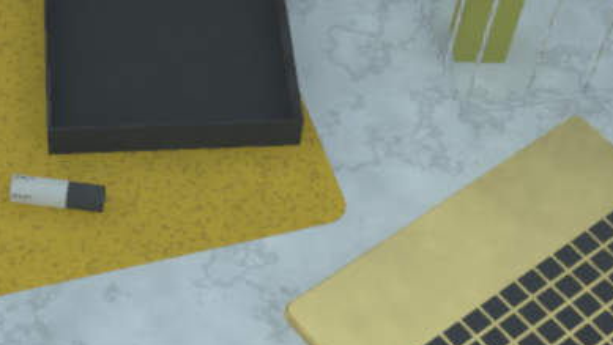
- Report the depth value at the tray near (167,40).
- It's about 124.2 centimetres away.
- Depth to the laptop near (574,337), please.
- That's 110.6 centimetres.
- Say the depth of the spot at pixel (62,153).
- Depth: 116.6 centimetres.
